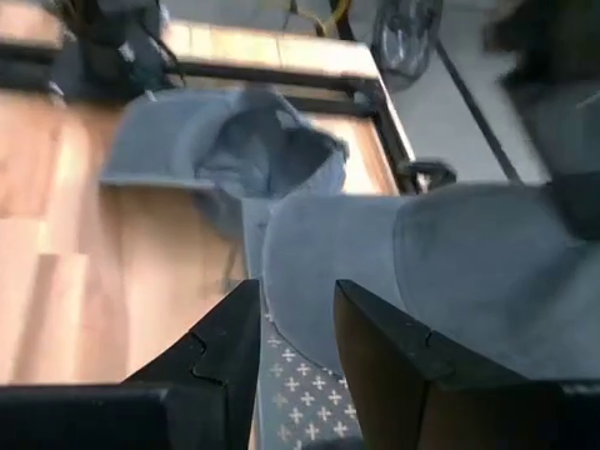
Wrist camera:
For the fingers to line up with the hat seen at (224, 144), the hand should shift 6 centimeters to the left.
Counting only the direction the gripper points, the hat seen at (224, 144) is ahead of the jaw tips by 40 centimeters.
